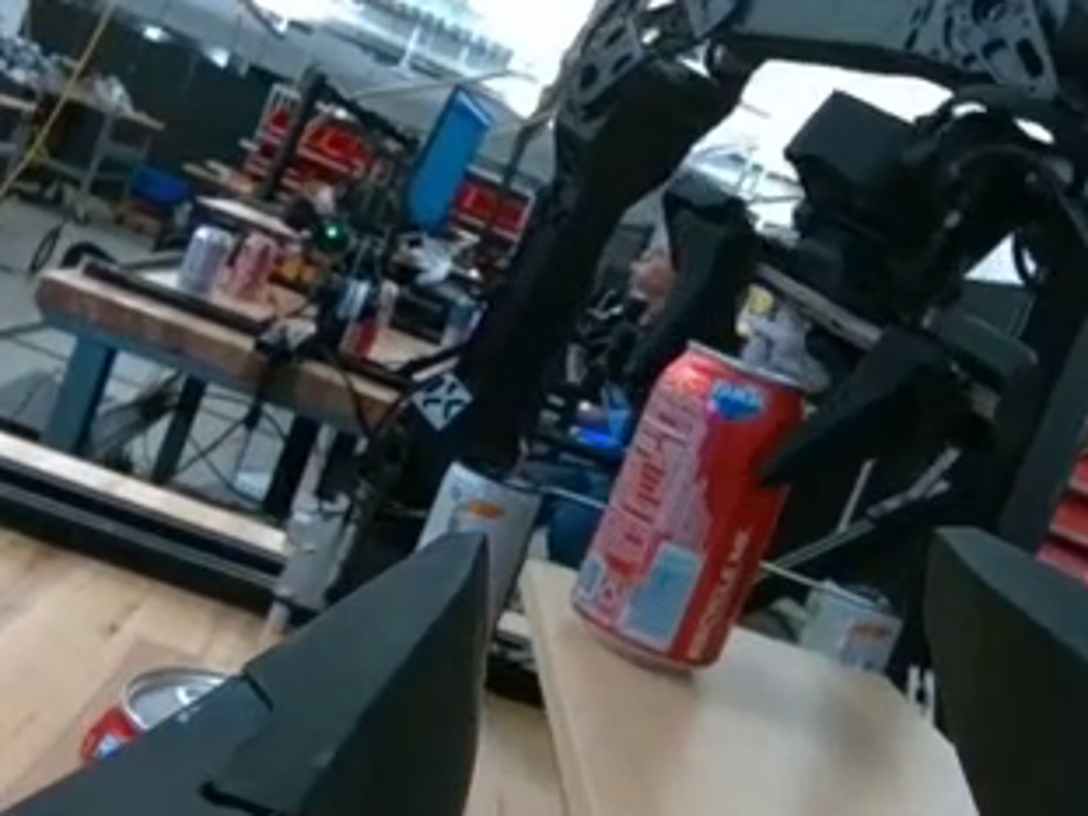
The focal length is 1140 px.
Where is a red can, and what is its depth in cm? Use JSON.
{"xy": [666, 572], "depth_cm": 45.1}
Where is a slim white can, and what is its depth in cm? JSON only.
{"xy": [488, 506], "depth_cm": 65.6}
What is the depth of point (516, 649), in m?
0.77
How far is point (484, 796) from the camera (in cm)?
60.7
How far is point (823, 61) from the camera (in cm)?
58.0
